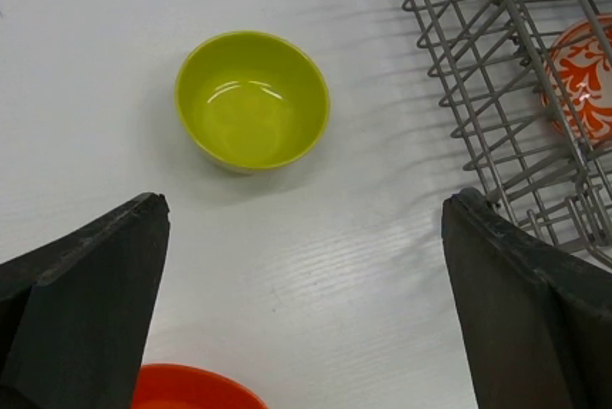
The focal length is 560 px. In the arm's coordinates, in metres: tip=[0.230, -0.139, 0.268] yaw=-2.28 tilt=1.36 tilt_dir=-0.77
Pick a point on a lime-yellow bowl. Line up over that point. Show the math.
Lime-yellow bowl: at (254, 103)
Spot straight below the gripper: (223, 335)
Offset right in the image ≈ 0.010 m
Offset up in the image ≈ 0.177 m
Image right, in the arm's axes = (cos(yaw), sin(yaw)) = (cos(-2.28), sin(-2.28)) = (-0.651, -0.759)
Image up, in the arm's axes = (-sin(yaw), cos(yaw)) = (0.759, -0.651)
Move = offset right · image right + offset up · image up = 0.010 · (-0.651, -0.759) + 0.177 · (0.759, -0.651) = (0.128, -0.123) m
Goal = tip + move = (0.230, -0.139) + (0.128, -0.123) = (0.358, -0.262) m
Length of the move = √(0.128² + (-0.123)²) = 0.178 m
Lined up before moving (within 0.02 m)? 0.178 ≥ 0.02, so no
